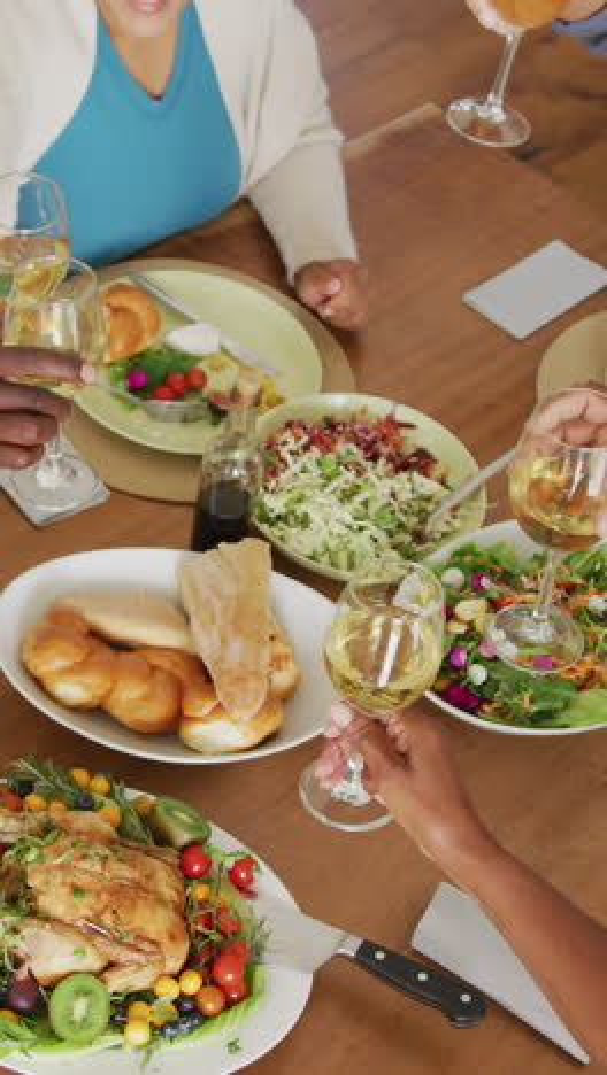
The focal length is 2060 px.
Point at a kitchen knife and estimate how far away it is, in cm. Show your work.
Pixel: (369, 956)
Edges: (260, 913), (486, 1009)
Span in pixels = sqrt((486 - 260)^2 + (1009 - 913)^2) = 246 px
Physical span ≈ 19.6 cm
Depth = focal length * physical span / span in pixels = 2060 * 19.6 / 246 = 164.1 cm
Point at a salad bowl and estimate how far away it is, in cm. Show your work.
Pixel: (329, 474)
Edges: (260, 492), (477, 467)
Span in pixels = sqrt((477 - 260)^2 + (492 - 467)^2) = 218 px
Physical span ≈ 22.0 cm
Depth = focal length * physical span / span in pixels = 2060 * 22.0 / 218 = 207.9 cm
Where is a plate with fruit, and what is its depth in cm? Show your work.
Pixel: (185, 366)
Edges: (77, 396), (304, 327)
Span in pixels = sqrt((304 - 77)^2 + (396 - 327)^2) = 237 px
Physical span ≈ 25.2 cm
Depth = focal length * physical span / span in pixels = 2060 * 25.2 / 237 = 219.0 cm
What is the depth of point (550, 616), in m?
1.964
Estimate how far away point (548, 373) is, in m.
2.280
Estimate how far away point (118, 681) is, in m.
1.789
